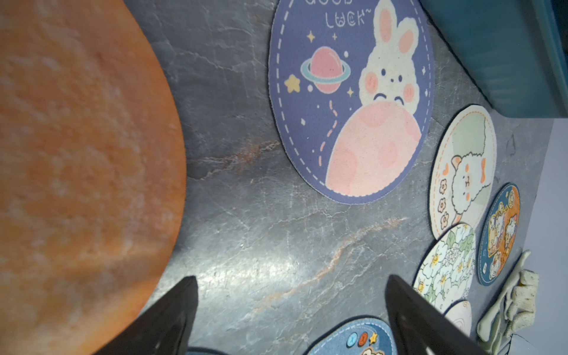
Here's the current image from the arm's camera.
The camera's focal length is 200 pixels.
Input: The purple bunny coaster at pixel column 351, row 101 left of the gripper? Yes or no?
Output: no
Input: Determine the axial distance between the fingertips and the orange coaster at pixel column 77, row 168. In meters, please. Just the number.
Output: 0.012
Input: Work out whether, in its camera frame, the gripper shifts up or down to point straight at the orange coaster at pixel column 77, row 168.
Output: up
Input: I need the approach-axis distance from the fingertips to the purple bunny coaster at pixel column 351, row 101. In meters, please. Just the number.
Output: 0.097
Input: Relative to my gripper, is the orange coaster at pixel column 77, row 168 on the left or the right?
Output: left
Input: by how far is the purple bunny coaster at pixel column 351, row 101 above or below the gripper axis in the wrist cam image
In meters, please. Just the number. Count down as positive.
Output: -0.067
